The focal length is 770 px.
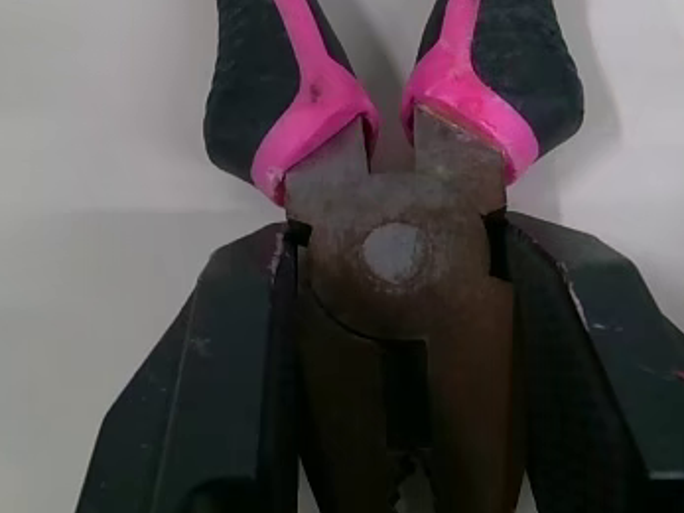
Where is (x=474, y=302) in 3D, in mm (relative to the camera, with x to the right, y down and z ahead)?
(14, 5, 86)

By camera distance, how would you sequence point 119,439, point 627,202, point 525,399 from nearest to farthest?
point 119,439
point 525,399
point 627,202

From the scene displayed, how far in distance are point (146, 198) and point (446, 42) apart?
50mm

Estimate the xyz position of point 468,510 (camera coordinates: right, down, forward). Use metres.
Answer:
(0.013, 0.026, 0.082)

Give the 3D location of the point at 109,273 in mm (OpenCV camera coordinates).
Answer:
(-34, 2, 112)

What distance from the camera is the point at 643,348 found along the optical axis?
0.067 metres

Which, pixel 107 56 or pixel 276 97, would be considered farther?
pixel 107 56

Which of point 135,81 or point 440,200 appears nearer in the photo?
point 440,200

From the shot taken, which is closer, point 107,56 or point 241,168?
point 241,168

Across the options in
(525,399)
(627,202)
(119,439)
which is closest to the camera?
(119,439)

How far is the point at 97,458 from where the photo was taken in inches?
2.50

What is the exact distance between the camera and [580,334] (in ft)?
0.228

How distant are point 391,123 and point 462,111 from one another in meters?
0.025

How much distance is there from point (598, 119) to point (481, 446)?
54 mm

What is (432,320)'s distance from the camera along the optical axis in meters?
0.085

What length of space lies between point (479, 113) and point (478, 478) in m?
0.041

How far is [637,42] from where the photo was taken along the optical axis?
114 millimetres

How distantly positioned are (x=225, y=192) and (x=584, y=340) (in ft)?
0.208

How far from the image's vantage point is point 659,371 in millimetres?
65

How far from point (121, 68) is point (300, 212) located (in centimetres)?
5.1

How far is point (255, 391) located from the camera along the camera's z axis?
0.065m

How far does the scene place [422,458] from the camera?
84mm

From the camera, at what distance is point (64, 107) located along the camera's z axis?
4.73 inches
